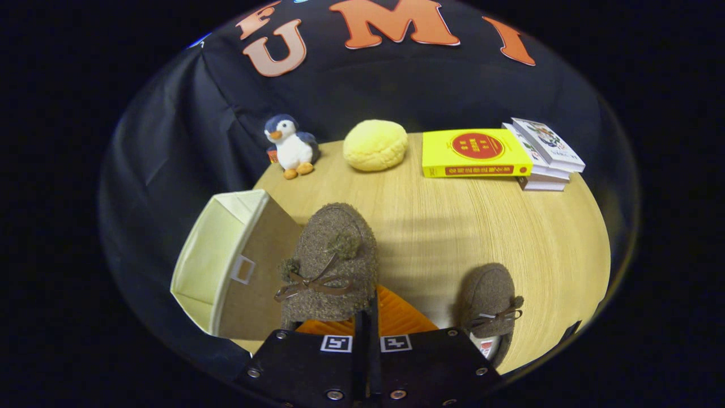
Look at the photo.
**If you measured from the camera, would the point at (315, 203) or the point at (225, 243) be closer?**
The point at (225, 243).

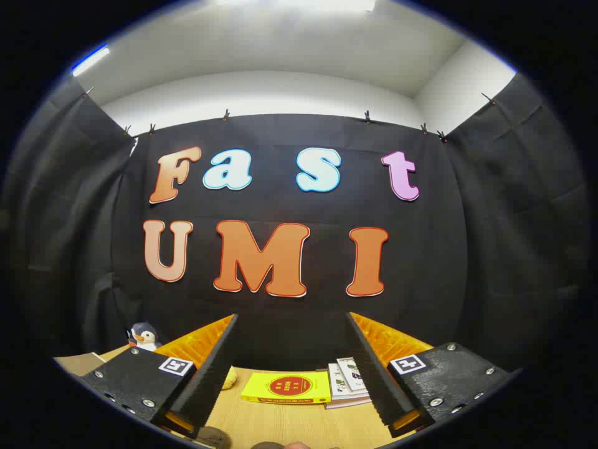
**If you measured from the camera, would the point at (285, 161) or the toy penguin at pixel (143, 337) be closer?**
The toy penguin at pixel (143, 337).

